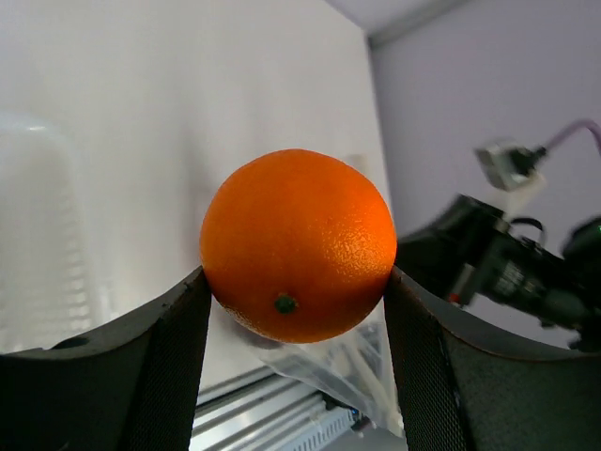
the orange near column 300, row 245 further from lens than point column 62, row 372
Yes
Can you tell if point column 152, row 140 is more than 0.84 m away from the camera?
No
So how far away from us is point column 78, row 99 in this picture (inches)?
It's about 14.9 in away.
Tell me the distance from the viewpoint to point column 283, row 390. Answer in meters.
It's roughly 0.528 m from the lens.
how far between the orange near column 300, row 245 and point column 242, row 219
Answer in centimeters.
Roughly 2.0 cm.
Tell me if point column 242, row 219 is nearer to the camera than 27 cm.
Yes
